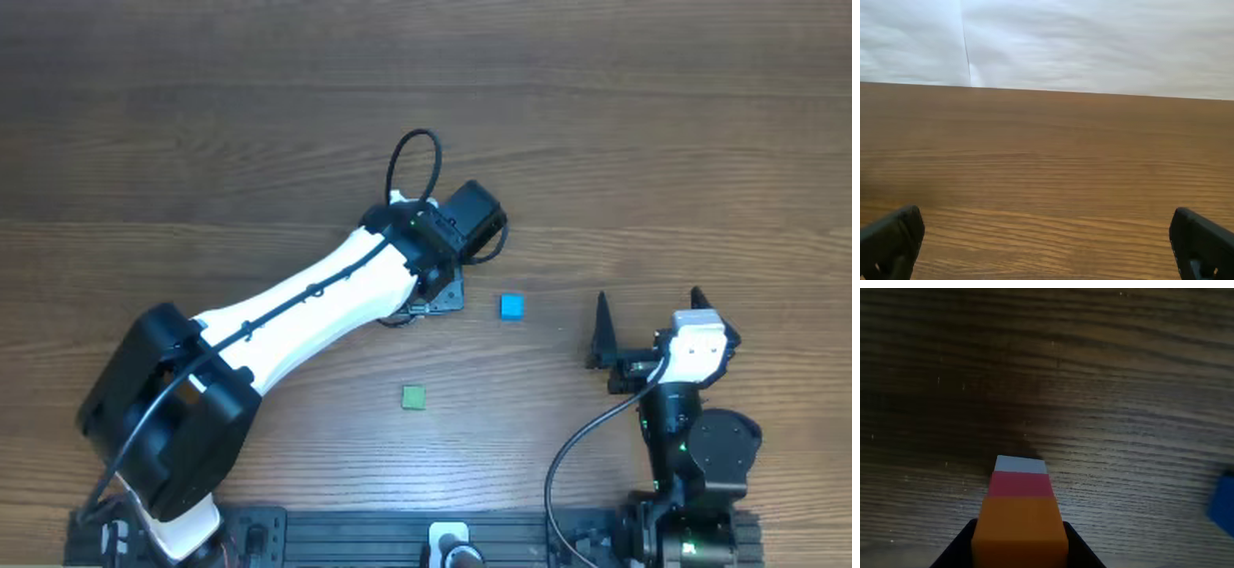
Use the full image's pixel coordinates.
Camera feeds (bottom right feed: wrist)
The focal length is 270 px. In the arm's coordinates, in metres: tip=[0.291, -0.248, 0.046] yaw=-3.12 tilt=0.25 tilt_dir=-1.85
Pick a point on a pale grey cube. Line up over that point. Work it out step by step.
Pale grey cube: at (1022, 464)
Spot straight below the gripper: (1016, 537)
Error right in the picture ≈ 0.003 m
Error up in the picture ≈ 0.013 m
Picture right, in the arm's axes = (cos(yaw), sin(yaw)) = (cos(-3.12), sin(-3.12)) = (-1.000, -0.022)
Picture up, in the arm's axes = (-sin(yaw), cos(yaw)) = (0.022, -1.000)
Move = error right · picture right + error up · picture up = 0.003 · (-1.000, -0.022) + 0.013 · (0.022, -1.000) = (-0.003, -0.013) m
Goal = tip + move = (0.291, -0.248) + (-0.003, -0.013) = (0.288, -0.261) m
Length of the move = √((-0.003)² + (-0.013)²) = 0.013 m
Lined up already (within 0.02 m)? 0.013 < 0.02, so yes
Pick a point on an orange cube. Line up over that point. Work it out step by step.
Orange cube: at (1019, 529)
Spot straight below the gripper: (1016, 537)
Error right in the picture ≈ 0.000 m
Error up in the picture ≈ 0.014 m
Picture right, in the arm's axes = (cos(yaw), sin(yaw)) = (cos(-3.12), sin(-3.12)) = (-1.000, -0.022)
Picture up, in the arm's axes = (-sin(yaw), cos(yaw)) = (0.022, -1.000)
Move = error right · picture right + error up · picture up = 0.000 · (-1.000, -0.022) + 0.014 · (0.022, -1.000) = (0.000, -0.014) m
Goal = tip + move = (0.291, -0.248) + (0.000, -0.014) = (0.291, -0.262) m
Length of the move = √(0.000² + (-0.014)²) = 0.014 m
Lined up already (within 0.02 m)? 0.014 < 0.02, so yes
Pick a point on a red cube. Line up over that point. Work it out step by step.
Red cube: at (1021, 485)
Spot straight below the gripper: (1016, 537)
Error right in the picture ≈ 0.001 m
Error up in the picture ≈ 0.015 m
Picture right, in the arm's axes = (cos(yaw), sin(yaw)) = (cos(-3.12), sin(-3.12)) = (-1.000, -0.022)
Picture up, in the arm's axes = (-sin(yaw), cos(yaw)) = (0.022, -1.000)
Move = error right · picture right + error up · picture up = 0.001 · (-1.000, -0.022) + 0.015 · (0.022, -1.000) = (-0.001, -0.015) m
Goal = tip + move = (0.291, -0.248) + (-0.001, -0.015) = (0.290, -0.263) m
Length of the move = √((-0.001)² + (-0.015)²) = 0.015 m
Lined up already (within 0.02 m)? 0.015 < 0.02, so yes
